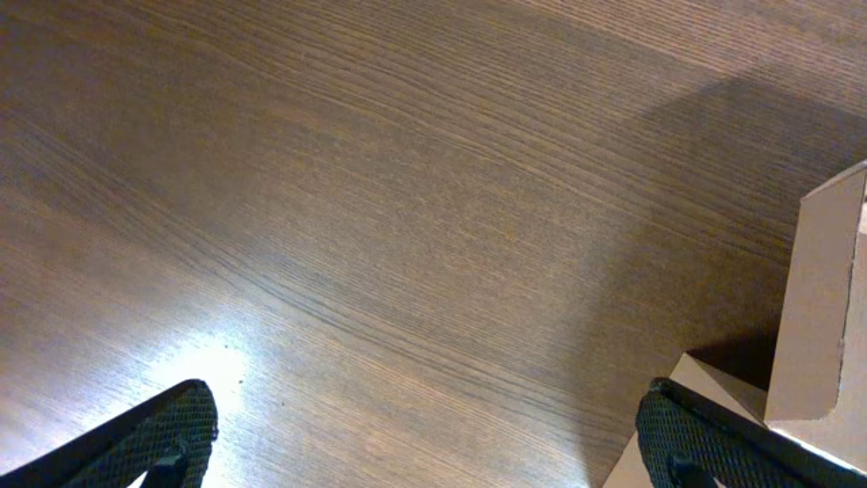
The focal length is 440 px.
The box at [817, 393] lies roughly 19.2 cm from the fingertips.
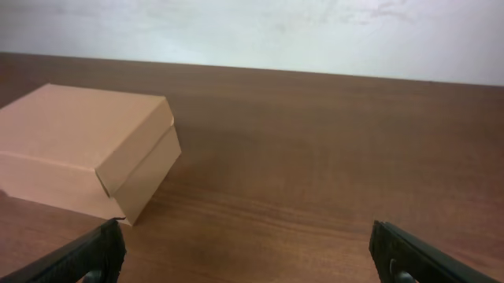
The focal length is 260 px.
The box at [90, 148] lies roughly 23.3 cm from the fingertips.
